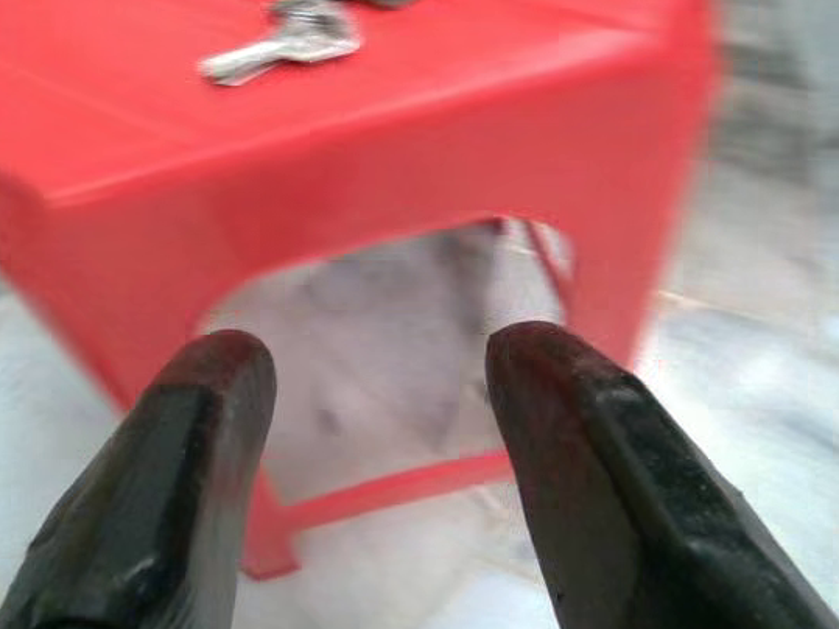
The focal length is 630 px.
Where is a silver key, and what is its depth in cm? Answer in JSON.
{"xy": [316, 31], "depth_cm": 19.1}
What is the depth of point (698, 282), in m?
0.670
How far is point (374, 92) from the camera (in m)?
0.179
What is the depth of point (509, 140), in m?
0.187
